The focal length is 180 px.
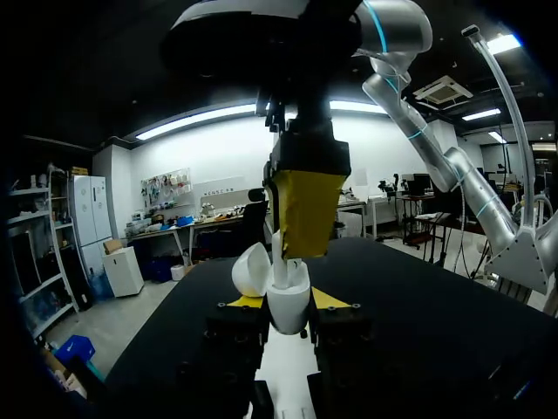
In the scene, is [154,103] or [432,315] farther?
[154,103]

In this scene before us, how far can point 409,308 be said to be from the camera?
24.8 cm

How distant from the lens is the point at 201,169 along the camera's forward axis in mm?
2856

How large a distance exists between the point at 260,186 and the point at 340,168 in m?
3.048

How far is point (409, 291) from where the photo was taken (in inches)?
11.60

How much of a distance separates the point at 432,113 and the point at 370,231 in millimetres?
3317

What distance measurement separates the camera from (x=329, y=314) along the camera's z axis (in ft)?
0.248

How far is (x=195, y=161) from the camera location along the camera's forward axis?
2.827 m

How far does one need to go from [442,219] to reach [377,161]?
281.9cm

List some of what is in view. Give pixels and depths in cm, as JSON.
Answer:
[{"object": "white earbud case", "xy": [288, 313], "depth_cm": 8.8}]

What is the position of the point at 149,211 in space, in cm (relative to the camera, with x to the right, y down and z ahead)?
(-272.0, -15.6, 274.9)

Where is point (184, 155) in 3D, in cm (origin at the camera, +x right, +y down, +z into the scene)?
(-194.7, -116.0, 278.5)

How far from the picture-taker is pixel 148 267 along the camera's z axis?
6.978 ft

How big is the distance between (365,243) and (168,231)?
269.4 centimetres

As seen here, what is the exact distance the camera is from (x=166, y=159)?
107.67 inches

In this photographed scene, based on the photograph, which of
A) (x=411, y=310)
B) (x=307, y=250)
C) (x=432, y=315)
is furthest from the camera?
(x=411, y=310)

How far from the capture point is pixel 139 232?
2.361 meters

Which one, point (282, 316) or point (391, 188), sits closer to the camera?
point (282, 316)
